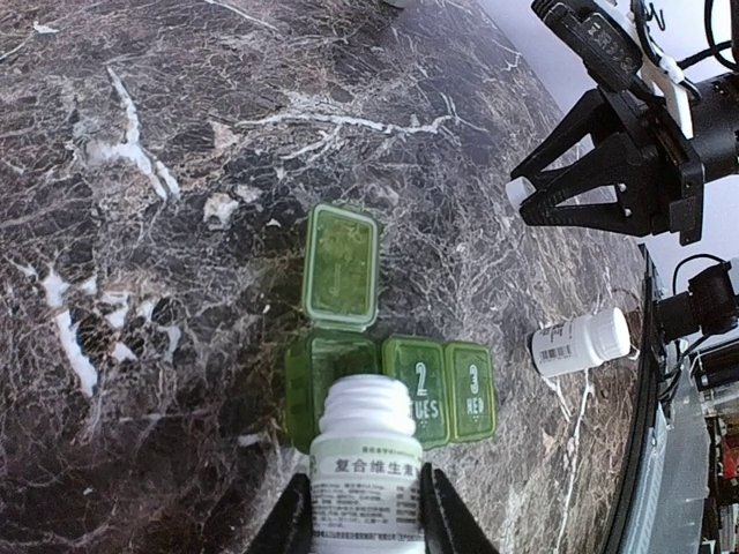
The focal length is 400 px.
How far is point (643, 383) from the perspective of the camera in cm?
36.9

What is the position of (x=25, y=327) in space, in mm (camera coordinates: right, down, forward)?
(-97, 14, 86)

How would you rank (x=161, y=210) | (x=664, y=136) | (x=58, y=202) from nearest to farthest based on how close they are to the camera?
1. (x=58, y=202)
2. (x=161, y=210)
3. (x=664, y=136)

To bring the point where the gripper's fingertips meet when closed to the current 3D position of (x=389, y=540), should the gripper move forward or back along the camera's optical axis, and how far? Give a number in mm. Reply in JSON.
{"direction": "back", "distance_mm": 21}

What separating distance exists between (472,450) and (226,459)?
11.7 centimetres

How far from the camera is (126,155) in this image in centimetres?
12.3

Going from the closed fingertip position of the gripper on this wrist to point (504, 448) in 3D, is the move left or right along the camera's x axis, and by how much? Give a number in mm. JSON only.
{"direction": "right", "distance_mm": 73}

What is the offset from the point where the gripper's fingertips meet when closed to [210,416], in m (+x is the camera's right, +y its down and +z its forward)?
(-0.049, -0.011, 0.020)

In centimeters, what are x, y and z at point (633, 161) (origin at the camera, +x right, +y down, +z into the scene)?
(13.1, -5.7, 15.3)

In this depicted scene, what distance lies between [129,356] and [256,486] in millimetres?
57

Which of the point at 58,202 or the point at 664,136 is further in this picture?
the point at 664,136

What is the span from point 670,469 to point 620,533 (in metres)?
0.219

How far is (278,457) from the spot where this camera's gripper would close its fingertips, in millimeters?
41

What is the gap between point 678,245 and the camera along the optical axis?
0.582 metres

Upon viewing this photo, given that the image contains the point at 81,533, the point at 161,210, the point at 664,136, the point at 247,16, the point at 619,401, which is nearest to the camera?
the point at 81,533

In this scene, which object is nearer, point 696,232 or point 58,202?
point 58,202

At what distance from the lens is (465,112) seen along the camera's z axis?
298mm

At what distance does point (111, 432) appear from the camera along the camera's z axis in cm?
9.3

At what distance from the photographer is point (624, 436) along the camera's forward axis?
0.957 feet

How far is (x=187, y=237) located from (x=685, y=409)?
755mm

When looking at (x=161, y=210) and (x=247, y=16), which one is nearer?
(x=161, y=210)

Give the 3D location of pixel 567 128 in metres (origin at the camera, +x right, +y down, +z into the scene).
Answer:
(0.121, -0.087, 0.197)

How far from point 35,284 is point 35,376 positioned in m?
0.028

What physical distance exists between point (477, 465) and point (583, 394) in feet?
0.476

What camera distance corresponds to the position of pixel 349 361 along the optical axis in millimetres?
126

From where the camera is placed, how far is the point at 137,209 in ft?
0.394

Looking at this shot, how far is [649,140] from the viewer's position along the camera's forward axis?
0.151 meters
